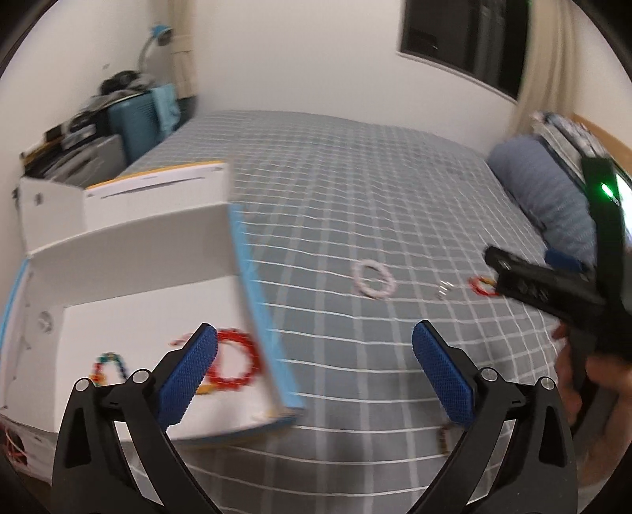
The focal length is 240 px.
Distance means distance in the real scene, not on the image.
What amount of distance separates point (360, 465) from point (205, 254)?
0.305 metres

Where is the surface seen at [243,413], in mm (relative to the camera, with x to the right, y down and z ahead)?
(-72, 156, 203)

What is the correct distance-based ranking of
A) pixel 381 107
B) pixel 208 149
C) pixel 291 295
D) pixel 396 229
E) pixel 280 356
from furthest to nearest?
pixel 381 107, pixel 208 149, pixel 396 229, pixel 291 295, pixel 280 356

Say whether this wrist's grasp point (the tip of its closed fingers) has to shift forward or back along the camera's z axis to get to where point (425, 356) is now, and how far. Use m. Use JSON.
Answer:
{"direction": "back", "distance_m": 0.039}

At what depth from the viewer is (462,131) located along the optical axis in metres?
0.934

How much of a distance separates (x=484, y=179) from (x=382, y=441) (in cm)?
103.1

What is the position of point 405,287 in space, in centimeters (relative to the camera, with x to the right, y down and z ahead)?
(13.9, 4.2, 35.0)

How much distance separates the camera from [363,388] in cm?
23.7

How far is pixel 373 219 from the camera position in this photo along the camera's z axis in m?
0.490

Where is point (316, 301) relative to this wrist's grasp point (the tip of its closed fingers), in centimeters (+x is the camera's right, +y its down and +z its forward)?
(0.3, 1.9, 18.5)

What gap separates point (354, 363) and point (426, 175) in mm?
717

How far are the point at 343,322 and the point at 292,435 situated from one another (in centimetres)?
15.1

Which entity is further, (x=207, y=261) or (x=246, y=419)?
(x=207, y=261)

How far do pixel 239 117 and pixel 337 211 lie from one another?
78.8 centimetres

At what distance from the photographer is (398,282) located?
14.10 inches

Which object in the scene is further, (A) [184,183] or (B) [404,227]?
(B) [404,227]

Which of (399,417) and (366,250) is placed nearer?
(399,417)

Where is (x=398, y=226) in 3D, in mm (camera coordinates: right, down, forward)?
(177, -69, 484)

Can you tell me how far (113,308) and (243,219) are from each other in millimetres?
289

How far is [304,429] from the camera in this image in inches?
7.76

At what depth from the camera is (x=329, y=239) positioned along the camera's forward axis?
421 mm

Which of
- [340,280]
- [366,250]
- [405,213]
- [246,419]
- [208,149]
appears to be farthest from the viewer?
[208,149]

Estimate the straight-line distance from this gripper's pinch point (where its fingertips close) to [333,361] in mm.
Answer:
150

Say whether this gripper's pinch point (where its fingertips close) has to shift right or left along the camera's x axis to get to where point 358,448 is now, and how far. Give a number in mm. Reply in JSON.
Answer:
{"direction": "right", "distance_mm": 45}

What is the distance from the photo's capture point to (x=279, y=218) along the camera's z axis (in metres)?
0.459

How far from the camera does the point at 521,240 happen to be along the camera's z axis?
0.527 metres

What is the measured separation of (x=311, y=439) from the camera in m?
0.190
